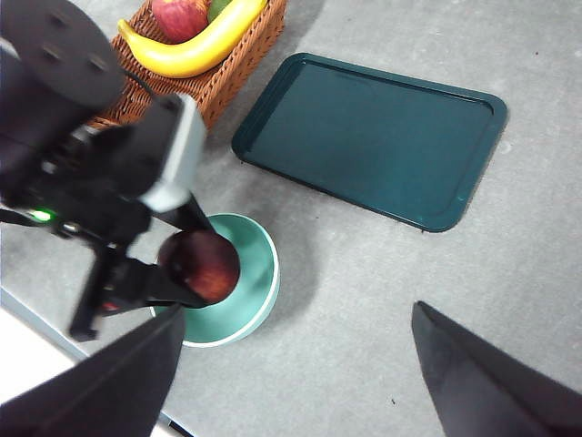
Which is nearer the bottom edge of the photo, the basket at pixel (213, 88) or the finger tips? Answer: the finger tips
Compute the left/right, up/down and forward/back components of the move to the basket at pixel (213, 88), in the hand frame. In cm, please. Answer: 9 centimetres left, then 4 centimetres up, then 36 centimetres forward
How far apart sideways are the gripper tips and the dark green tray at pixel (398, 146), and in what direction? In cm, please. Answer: 10 centimetres right
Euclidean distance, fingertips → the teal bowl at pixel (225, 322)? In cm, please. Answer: 25 centimetres
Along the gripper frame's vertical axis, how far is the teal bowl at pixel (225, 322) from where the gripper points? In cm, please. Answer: 15 centimetres down
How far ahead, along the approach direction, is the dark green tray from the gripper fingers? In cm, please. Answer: 32 centimetres
